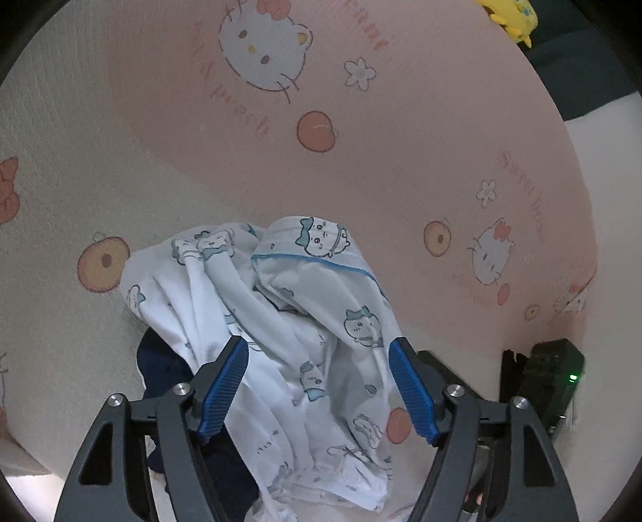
The distance between the lens and point (415,292) is 14.7 inches.
Comparing how far point (425,312) and point (326,157) are from the camera, the farther is point (425,312).
Point (235,68) appears at a camera distance of 9.5 inches.
From where the picture was taken, point (383,166) is about 13.4 inches away.
The distance from the camera to point (426,262) is 15.3 inches.
The estimated depth of point (452,188) from the camera is 14.4 inches.
As the crow flies, point (452,188) to point (415,292) is 7.6 inches.
